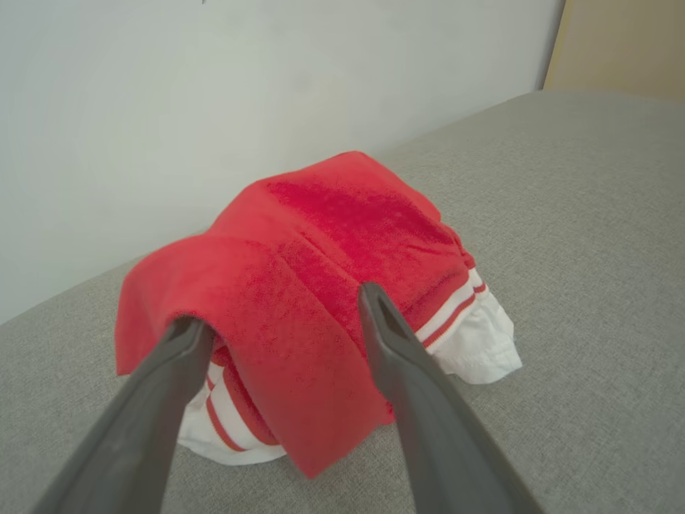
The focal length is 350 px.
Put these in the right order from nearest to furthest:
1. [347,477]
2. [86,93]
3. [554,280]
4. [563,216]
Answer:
1. [347,477]
2. [554,280]
3. [563,216]
4. [86,93]

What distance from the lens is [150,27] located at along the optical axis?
0.351 metres

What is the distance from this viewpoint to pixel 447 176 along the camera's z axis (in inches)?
13.65

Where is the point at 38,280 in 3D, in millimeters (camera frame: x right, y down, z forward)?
(-358, 25, 366)

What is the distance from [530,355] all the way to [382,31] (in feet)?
1.657

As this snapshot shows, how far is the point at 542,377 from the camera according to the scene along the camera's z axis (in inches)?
6.76

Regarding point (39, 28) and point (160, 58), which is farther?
point (160, 58)

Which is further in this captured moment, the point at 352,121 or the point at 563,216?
the point at 352,121

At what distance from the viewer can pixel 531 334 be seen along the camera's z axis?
0.193 metres

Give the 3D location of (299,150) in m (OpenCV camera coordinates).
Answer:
(-0.066, -0.159, 0.533)

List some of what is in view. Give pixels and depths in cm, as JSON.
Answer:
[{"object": "pale wall", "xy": [59, 107], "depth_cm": 32.7}]

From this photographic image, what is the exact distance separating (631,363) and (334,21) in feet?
1.620

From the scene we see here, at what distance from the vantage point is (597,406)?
15.9 cm

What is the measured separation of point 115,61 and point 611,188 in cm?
47.8

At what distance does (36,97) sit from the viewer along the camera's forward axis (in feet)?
1.021

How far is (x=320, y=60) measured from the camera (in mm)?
491

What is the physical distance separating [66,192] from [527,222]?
456 mm

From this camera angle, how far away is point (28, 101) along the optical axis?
0.308m
